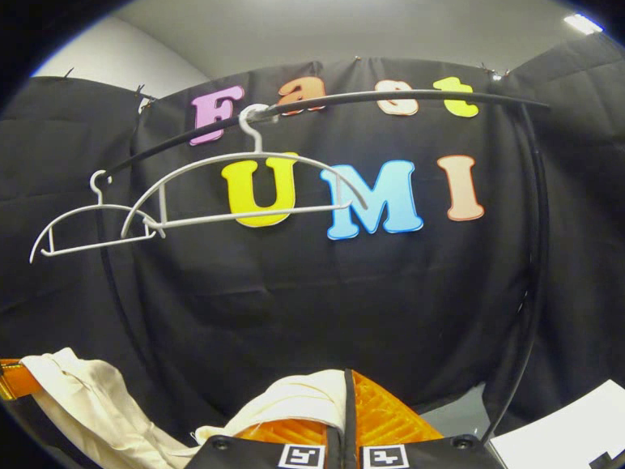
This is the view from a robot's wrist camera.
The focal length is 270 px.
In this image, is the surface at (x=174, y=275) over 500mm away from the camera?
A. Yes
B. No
A
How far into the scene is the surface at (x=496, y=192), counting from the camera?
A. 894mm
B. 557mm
A
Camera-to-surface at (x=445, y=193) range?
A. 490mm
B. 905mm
B
